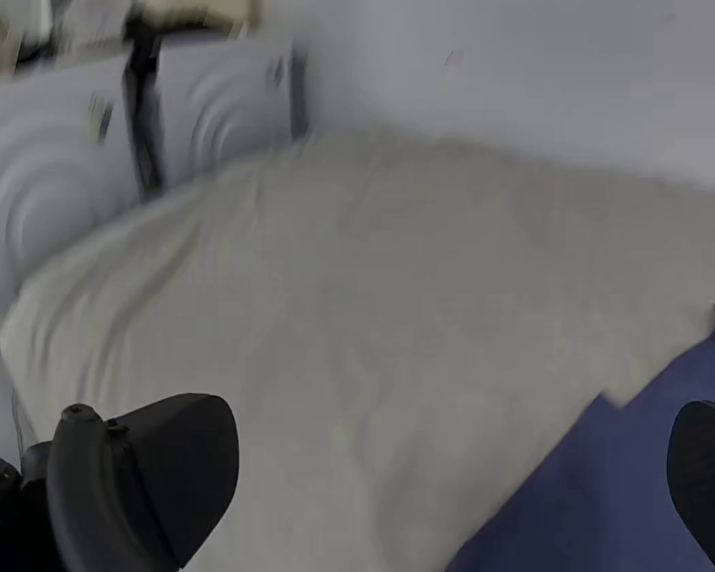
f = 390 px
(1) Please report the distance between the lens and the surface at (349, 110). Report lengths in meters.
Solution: 1.353 m
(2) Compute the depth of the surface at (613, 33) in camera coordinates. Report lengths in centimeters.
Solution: 73.4 cm
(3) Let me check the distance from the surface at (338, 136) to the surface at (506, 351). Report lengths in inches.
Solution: 37.9 in
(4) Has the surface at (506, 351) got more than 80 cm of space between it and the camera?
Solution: nope
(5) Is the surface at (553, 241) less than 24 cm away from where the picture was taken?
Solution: nope
